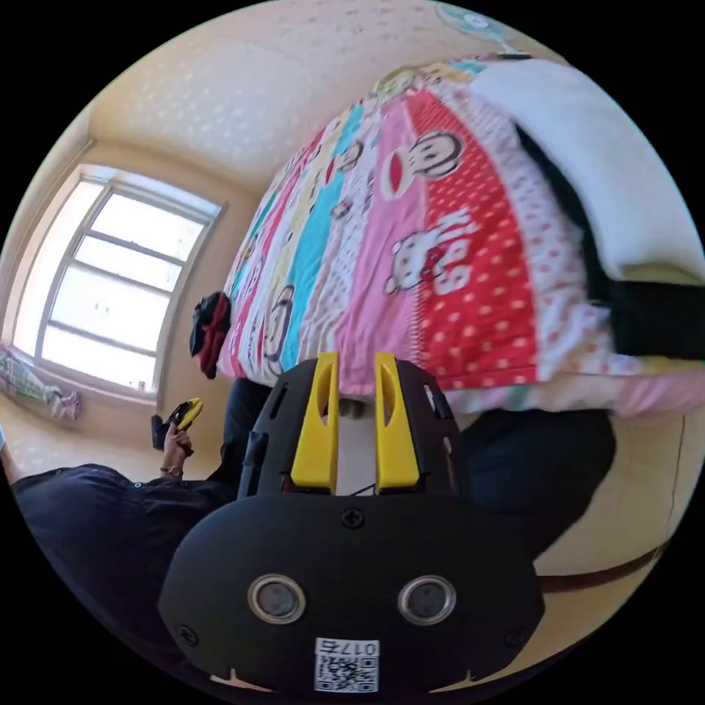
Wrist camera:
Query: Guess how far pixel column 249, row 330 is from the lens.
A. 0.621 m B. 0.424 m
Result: A.
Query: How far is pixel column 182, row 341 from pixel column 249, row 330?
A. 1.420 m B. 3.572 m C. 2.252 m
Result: A.
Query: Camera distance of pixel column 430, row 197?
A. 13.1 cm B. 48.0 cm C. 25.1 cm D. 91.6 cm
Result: C.
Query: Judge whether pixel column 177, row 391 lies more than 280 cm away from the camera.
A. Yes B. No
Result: B.
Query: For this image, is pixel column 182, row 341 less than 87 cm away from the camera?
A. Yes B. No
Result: B.
